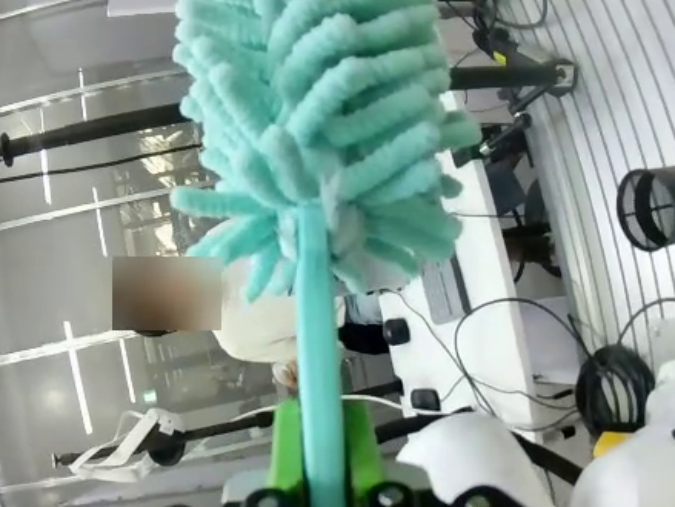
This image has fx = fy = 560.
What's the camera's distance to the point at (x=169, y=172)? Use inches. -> 102.8 in.
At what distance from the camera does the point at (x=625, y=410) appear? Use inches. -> 24.8 in.
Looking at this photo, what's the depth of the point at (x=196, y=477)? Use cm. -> 236.6 cm.
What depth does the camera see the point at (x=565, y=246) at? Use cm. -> 73.6 cm.
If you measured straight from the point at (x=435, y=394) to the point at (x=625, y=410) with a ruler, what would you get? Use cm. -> 42.5 cm.
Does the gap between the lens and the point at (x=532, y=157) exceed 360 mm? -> Yes.
